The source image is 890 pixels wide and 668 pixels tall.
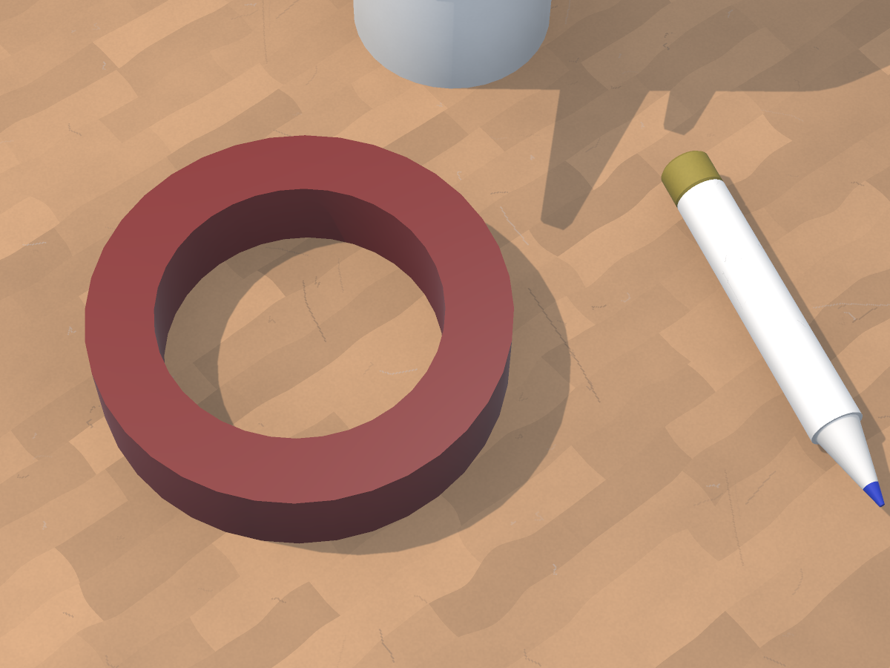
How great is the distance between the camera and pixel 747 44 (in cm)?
56.7

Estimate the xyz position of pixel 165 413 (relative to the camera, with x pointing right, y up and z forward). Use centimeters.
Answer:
(-7.1, -2.0, 47.2)

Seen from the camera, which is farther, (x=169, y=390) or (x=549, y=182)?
(x=549, y=182)

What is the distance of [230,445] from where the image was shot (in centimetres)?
46.8

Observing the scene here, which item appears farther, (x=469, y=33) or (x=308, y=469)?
(x=469, y=33)

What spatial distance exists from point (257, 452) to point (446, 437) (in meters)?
0.047

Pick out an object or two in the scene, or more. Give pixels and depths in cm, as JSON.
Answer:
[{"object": "marker", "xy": [771, 316], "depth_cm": 50.1}]

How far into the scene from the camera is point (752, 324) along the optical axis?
0.505 meters

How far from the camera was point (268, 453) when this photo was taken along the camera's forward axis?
467 mm

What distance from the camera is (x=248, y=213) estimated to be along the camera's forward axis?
0.512 metres

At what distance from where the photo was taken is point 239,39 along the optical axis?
564 millimetres

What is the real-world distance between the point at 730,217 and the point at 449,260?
0.266ft

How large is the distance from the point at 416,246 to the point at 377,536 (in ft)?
0.261

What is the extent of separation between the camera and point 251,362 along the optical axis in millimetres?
508

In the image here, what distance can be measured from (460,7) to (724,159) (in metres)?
0.090

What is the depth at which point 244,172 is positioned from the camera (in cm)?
51.0

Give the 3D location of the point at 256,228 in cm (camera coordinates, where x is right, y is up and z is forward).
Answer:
(-5.2, 2.9, 52.0)

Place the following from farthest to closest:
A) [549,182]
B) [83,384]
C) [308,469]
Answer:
1. [549,182]
2. [83,384]
3. [308,469]
